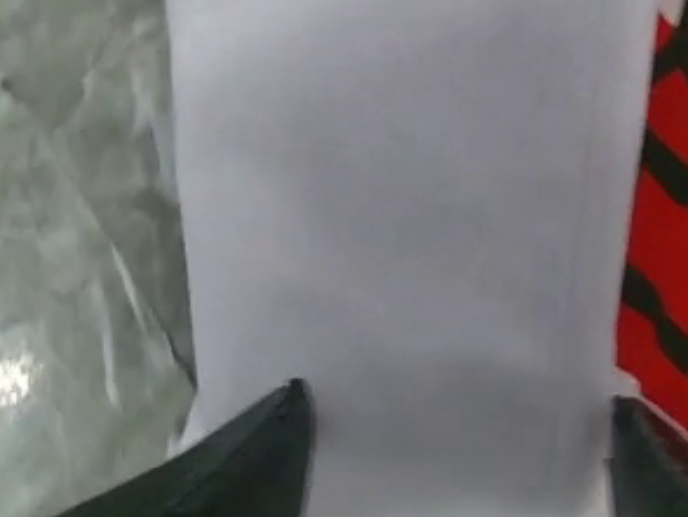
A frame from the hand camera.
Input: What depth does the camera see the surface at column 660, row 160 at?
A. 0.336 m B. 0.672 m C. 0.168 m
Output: C
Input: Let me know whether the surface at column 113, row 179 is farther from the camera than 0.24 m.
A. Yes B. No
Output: B
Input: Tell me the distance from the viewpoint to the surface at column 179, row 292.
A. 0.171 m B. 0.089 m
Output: A
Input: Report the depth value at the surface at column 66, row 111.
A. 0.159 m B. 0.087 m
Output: A
